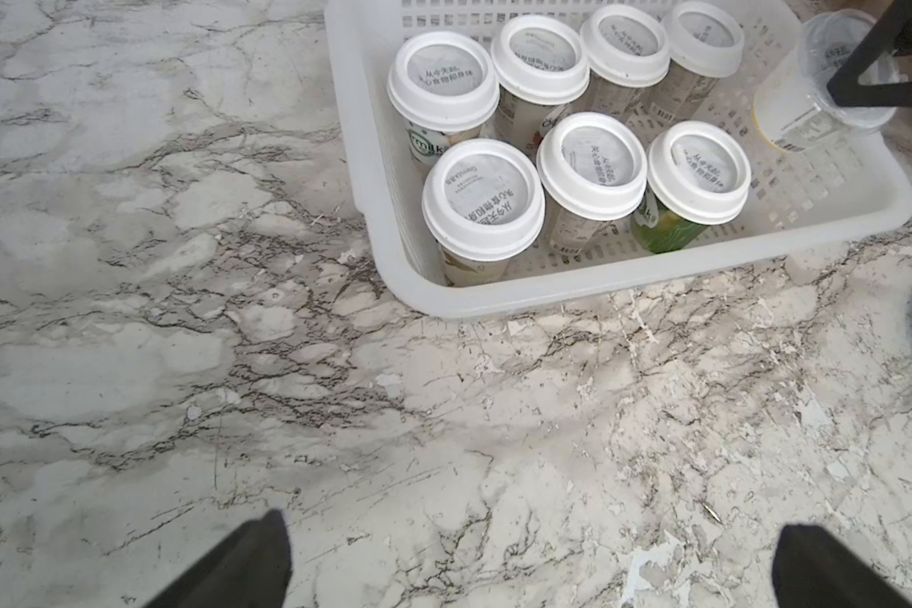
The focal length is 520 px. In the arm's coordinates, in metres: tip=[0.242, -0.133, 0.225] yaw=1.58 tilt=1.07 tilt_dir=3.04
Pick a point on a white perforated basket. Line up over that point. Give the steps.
White perforated basket: at (823, 195)
Where the gripper would land: (442, 599)
Offset right in the image ≈ 0.237 m
Offset up in the image ≈ 0.223 m
Image right, in the arm's axes = (cos(yaw), sin(yaw)) = (cos(1.58), sin(1.58)) = (-0.009, 1.000)
Image up, in the arm's axes = (-sin(yaw), cos(yaw)) = (-1.000, -0.009)
Move = offset right × image right + offset up × image up = 0.237 × (-0.009, 1.000) + 0.223 × (-1.000, -0.009) = (-0.225, 0.235) m
Target = tip + move = (0.242, -0.133) + (-0.225, 0.235) = (0.017, 0.102) m
Distance to move = √((-0.225)² + 0.235²) = 0.325 m
Lined up before moving (within 0.02 m)? 0.325 ≥ 0.02, so no
